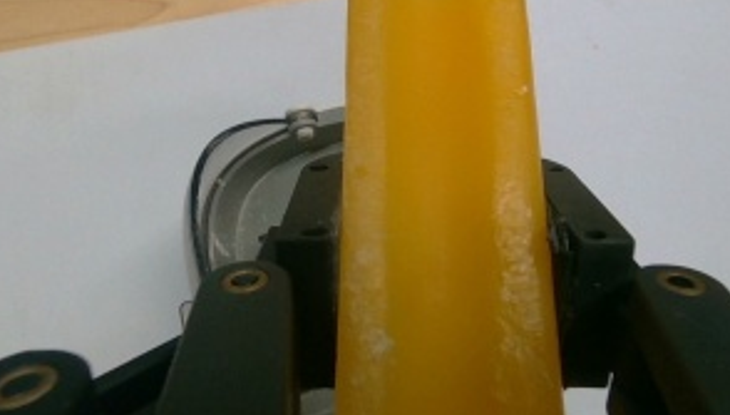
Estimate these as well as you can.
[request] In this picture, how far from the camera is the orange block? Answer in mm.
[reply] Approximately 80 mm.
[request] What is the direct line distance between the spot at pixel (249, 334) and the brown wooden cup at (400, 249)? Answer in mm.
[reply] Brown wooden cup not found.
